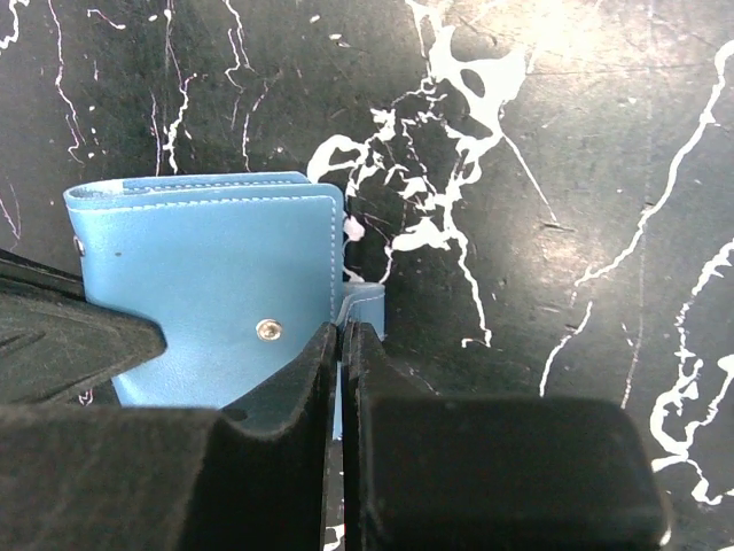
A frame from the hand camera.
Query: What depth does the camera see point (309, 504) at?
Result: about 74 millimetres
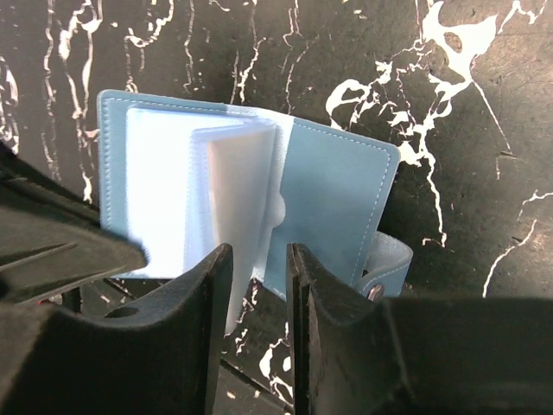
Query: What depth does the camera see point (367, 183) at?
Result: about 158 millimetres
